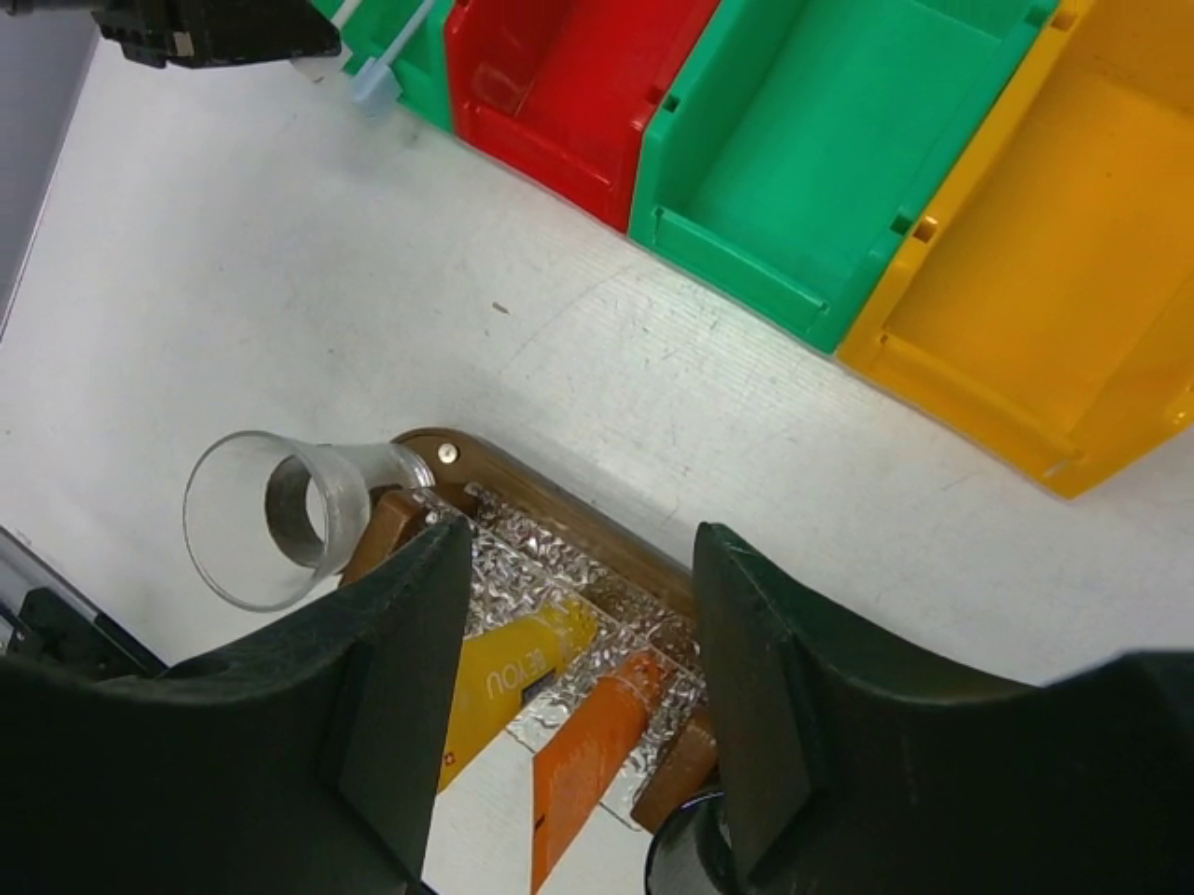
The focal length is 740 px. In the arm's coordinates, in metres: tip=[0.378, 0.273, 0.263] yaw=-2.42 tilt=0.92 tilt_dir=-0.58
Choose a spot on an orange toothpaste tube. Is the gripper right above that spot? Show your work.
Orange toothpaste tube: at (579, 765)
Going straight down, the gripper lands at: (744, 482)
Error right in the image ≈ -0.035 m
Error up in the image ≈ -0.091 m
Image right, in the arm's axes = (cos(yaw), sin(yaw)) = (cos(-2.42), sin(-2.42)) = (-0.751, -0.661)
Image up, in the arm's axes = (-sin(yaw), cos(yaw)) = (0.661, -0.751)
Move = error right × image right + error up × image up = -0.035 × (-0.751, -0.661) + (-0.091) × (0.661, -0.751) = (-0.034, 0.091) m
Target = tip + move = (0.378, 0.273) + (-0.034, 0.091) = (0.344, 0.364) m
Distance to move = √((-0.034)² + 0.091²) = 0.097 m
Lined up (within 0.02 m)? 0.097 ≥ 0.02, so no
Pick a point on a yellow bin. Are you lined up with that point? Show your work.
Yellow bin: at (1030, 316)
Going straight down, the gripper lands at: (744, 482)
Error right in the image ≈ 0.134 m
Error up in the image ≈ 0.082 m
Image right, in the arm's axes = (cos(yaw), sin(yaw)) = (cos(-2.42), sin(-2.42)) = (-0.751, -0.661)
Image up, in the arm's axes = (-sin(yaw), cos(yaw)) = (0.661, -0.751)
Move = error right × image right + error up × image up = 0.134 × (-0.751, -0.661) + 0.082 × (0.661, -0.751) = (-0.046, -0.150) m
Target = tip + move = (0.378, 0.273) + (-0.046, -0.150) = (0.332, 0.123) m
Distance to move = √((-0.046)² + (-0.150)²) = 0.157 m
Lined up (within 0.02 m)? 0.157 ≥ 0.02, so no
